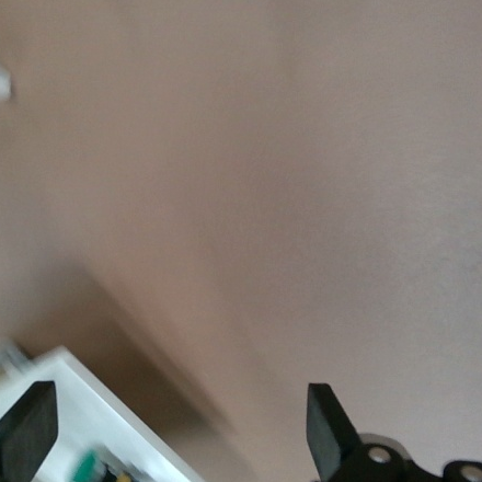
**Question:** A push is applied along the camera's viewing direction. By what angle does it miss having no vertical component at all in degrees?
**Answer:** 56 deg.

